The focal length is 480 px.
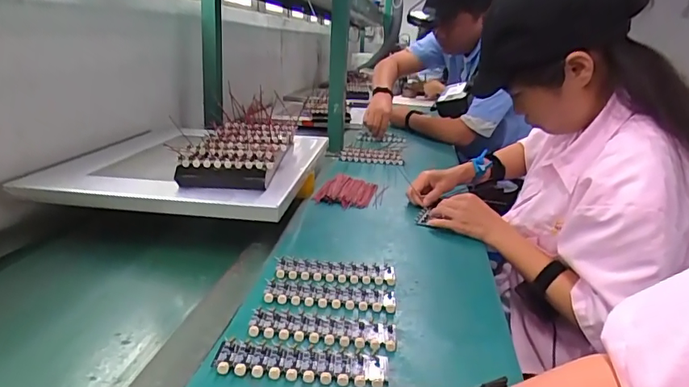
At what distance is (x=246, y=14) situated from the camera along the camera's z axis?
5.826ft

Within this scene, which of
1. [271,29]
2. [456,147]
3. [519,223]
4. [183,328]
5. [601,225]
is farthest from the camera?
[271,29]

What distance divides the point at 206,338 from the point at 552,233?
1.700ft

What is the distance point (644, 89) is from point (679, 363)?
1.653 ft

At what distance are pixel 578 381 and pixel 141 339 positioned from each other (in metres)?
0.414

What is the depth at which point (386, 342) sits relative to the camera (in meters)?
0.502

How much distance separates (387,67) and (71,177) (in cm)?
117.7

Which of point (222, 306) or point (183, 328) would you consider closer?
point (183, 328)

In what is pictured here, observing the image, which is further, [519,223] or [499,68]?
[519,223]

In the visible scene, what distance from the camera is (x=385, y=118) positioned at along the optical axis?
57.62 inches

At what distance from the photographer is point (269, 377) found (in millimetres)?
438

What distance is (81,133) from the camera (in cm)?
128.4

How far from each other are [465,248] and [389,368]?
32.1 centimetres

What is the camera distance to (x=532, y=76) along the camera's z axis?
657mm

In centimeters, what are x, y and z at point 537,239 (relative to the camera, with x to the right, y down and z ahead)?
(30.0, 7.2, 74.2)

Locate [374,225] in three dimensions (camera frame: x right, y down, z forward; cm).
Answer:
(5.1, 5.4, 80.5)

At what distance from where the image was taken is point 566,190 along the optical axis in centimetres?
68.7

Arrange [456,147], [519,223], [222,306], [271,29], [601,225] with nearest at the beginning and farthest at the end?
[222,306]
[601,225]
[519,223]
[456,147]
[271,29]

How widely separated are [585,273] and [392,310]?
10.61 inches

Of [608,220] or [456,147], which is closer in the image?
[608,220]

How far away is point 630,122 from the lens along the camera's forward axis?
2.024 feet

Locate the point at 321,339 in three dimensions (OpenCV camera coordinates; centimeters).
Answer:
(-2.4, 15.1, 49.5)

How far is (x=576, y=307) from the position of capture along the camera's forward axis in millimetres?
655
